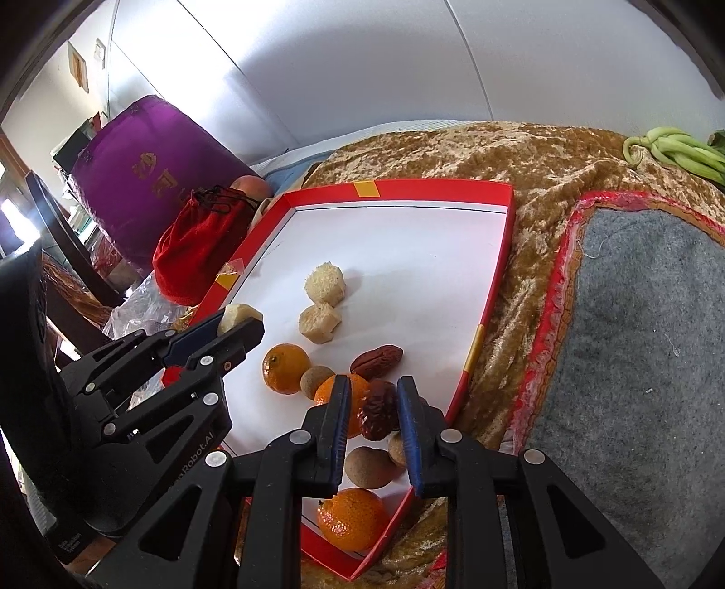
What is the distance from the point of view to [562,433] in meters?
0.103

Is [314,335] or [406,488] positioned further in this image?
[314,335]

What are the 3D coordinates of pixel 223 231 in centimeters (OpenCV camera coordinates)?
(-17.5, -9.5, 29.1)

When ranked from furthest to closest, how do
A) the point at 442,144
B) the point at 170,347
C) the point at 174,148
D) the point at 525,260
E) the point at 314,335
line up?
the point at 174,148 > the point at 442,144 > the point at 314,335 > the point at 525,260 > the point at 170,347

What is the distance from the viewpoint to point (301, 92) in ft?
1.151

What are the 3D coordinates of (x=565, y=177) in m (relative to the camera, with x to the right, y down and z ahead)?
(0.160, -0.109, 0.167)

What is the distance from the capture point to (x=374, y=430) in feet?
0.380

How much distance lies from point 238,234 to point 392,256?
210 mm

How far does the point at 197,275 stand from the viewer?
284 millimetres

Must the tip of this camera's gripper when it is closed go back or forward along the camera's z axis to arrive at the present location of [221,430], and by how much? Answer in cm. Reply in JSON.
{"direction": "back", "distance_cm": 3.1}

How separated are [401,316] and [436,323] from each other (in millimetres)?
24

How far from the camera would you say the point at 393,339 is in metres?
0.174

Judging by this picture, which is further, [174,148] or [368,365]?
[174,148]

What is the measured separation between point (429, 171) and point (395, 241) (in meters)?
0.092

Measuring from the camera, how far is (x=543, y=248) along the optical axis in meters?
0.156

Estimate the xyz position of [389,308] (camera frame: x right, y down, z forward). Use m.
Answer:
(0.013, -0.001, 0.187)

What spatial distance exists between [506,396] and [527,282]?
0.071 meters

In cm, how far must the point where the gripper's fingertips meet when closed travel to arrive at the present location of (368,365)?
2.8

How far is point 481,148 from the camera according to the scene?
220 mm

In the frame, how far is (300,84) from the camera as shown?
1.101 feet

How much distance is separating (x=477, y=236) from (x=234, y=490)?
20.0cm

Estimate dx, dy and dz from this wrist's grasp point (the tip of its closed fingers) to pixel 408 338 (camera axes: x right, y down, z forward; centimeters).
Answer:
(2.2, -1.9, 4.1)

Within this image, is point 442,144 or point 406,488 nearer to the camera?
point 406,488

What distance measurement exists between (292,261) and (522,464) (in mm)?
256

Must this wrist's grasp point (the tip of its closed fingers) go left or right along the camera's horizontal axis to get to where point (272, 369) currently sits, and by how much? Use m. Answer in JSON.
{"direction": "left", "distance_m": 0.063}

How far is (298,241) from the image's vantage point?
28.2 cm

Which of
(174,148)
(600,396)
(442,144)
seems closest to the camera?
(600,396)
